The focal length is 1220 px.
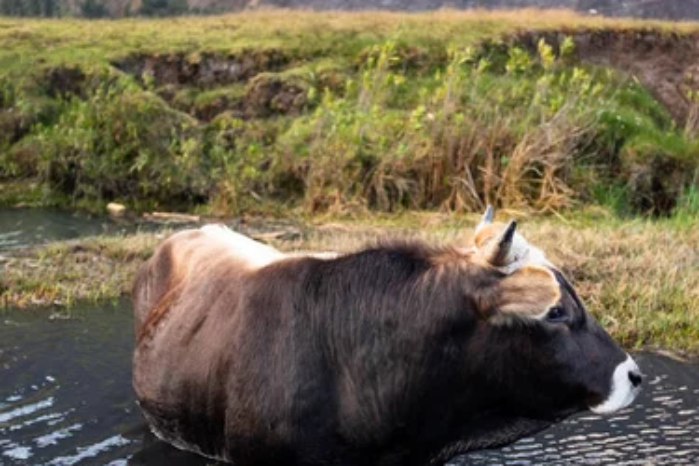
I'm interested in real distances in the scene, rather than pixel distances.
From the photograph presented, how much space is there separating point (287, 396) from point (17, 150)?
16268mm

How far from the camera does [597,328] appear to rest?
19.7 feet

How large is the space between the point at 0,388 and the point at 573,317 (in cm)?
464

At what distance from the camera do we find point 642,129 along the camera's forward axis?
20127mm

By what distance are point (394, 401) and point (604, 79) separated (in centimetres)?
1835

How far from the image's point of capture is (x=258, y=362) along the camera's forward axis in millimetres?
6373

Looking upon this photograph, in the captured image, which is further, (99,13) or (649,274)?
(99,13)

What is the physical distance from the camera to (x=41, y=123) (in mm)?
21899

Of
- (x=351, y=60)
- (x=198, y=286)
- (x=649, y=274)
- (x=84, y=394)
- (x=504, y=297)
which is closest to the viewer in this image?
(x=504, y=297)

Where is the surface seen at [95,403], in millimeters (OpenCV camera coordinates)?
(-1747, 1177, 8425)

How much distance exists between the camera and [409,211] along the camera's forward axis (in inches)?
713

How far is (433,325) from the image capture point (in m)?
6.03

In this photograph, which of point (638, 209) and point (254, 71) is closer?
point (638, 209)

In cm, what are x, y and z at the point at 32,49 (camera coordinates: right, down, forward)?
(-634, -367, 2478)

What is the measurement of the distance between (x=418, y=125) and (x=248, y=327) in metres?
12.2

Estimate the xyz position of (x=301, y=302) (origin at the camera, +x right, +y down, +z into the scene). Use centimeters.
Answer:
(-26, 37, 643)

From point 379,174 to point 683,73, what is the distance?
28.8ft

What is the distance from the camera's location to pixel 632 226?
14799mm

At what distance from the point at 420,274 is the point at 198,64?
18491mm

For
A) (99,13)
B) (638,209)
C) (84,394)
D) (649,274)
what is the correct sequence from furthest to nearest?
(99,13) → (638,209) → (649,274) → (84,394)

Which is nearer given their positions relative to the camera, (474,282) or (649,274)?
(474,282)

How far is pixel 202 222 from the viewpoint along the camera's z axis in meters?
17.9

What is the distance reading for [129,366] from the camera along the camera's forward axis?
9.35 meters
